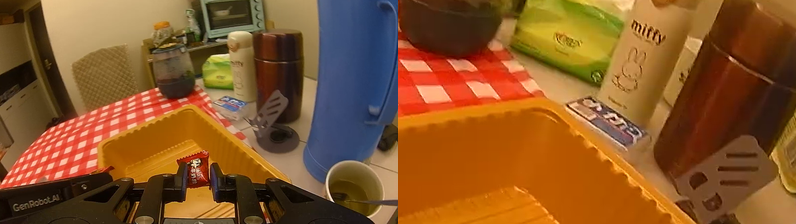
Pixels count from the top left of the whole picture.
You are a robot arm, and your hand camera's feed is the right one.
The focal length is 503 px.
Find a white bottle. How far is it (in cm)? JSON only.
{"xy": [655, 27], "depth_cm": 48.2}
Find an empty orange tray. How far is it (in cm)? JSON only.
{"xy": [480, 175], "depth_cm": 37.2}
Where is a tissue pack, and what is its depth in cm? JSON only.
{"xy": [567, 27], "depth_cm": 60.0}
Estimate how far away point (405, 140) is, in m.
0.315
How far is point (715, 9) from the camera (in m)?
1.160
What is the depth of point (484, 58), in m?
0.571
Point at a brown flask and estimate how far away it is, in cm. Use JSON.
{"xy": [735, 95], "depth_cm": 42.2}
